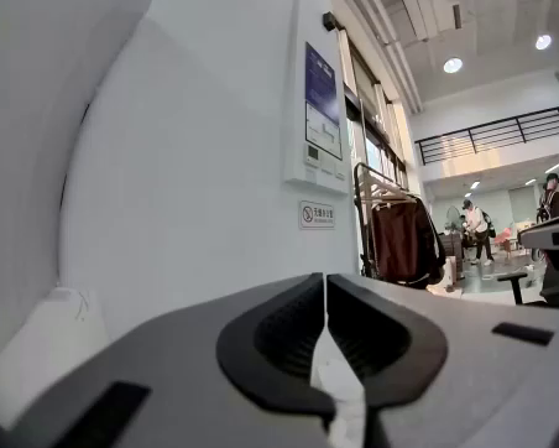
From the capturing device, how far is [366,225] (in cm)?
94.6

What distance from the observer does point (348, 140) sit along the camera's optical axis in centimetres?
97.8

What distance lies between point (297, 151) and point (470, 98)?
21.011ft

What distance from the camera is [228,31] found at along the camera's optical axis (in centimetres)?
47.3

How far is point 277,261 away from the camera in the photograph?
641mm

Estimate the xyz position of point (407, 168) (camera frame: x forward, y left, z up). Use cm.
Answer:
(368.0, -306.9, 125.6)

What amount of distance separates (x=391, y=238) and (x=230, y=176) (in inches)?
54.55

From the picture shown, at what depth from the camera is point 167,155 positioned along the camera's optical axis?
0.415 metres

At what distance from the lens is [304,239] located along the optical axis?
73.7cm

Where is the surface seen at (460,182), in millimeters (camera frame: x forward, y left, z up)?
(3556, -4939, 934)

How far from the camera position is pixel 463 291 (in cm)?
204.5

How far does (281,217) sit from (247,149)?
0.838 ft

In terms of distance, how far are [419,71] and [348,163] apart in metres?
5.484

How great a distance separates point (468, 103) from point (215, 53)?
256.25 inches

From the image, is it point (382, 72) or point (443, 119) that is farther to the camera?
point (443, 119)

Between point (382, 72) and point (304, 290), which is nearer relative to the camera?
point (304, 290)

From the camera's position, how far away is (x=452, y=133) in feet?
11.014

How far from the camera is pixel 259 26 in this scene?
22.10 inches

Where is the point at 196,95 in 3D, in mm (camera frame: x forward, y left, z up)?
(443, 252, 340)

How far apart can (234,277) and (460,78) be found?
6.941 meters

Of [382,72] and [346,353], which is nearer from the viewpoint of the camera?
[346,353]

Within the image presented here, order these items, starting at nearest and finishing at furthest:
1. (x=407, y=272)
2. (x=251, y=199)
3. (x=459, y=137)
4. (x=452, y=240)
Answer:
(x=251, y=199) < (x=407, y=272) < (x=452, y=240) < (x=459, y=137)

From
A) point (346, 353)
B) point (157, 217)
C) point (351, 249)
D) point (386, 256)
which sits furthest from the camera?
point (386, 256)
